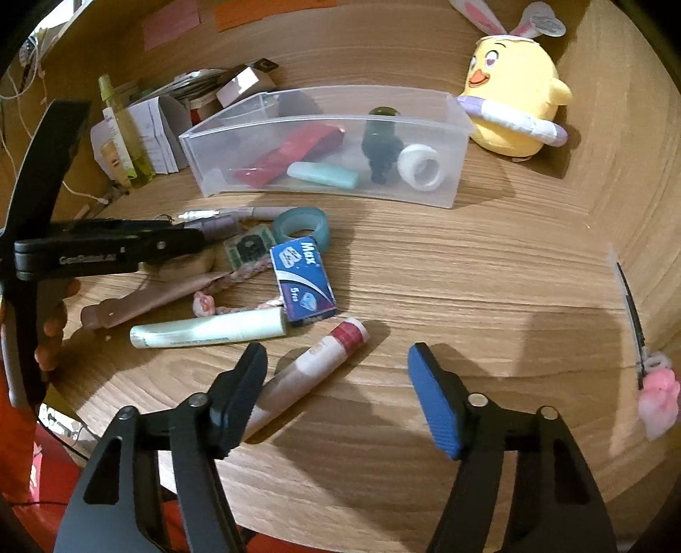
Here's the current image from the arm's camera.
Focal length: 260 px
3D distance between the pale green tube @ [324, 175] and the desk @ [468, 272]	14cm
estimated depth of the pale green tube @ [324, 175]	21cm
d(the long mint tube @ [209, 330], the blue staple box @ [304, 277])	6cm
